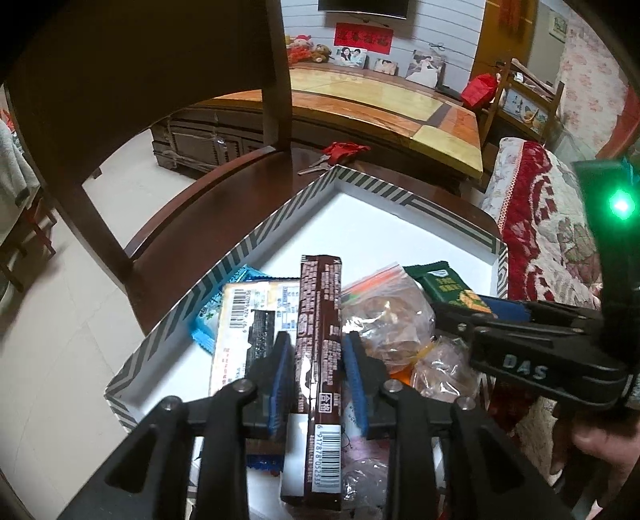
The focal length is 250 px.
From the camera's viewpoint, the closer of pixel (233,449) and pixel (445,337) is pixel (233,449).
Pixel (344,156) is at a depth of 33.8 centimeters.
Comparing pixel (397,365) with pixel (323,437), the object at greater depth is pixel (397,365).
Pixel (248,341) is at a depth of 12.7 centimeters.
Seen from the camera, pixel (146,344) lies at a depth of 13.7 centimeters.
